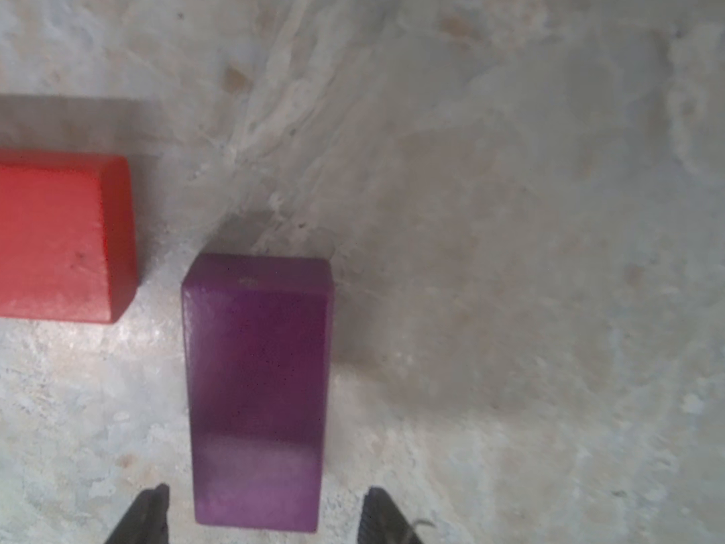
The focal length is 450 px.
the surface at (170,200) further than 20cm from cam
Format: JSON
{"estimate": false}
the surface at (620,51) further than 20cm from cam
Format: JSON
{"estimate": false}
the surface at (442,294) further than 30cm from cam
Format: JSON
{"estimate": false}
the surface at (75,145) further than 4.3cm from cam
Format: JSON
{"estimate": true}
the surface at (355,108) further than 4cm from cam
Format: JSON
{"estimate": true}
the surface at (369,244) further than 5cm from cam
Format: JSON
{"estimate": true}
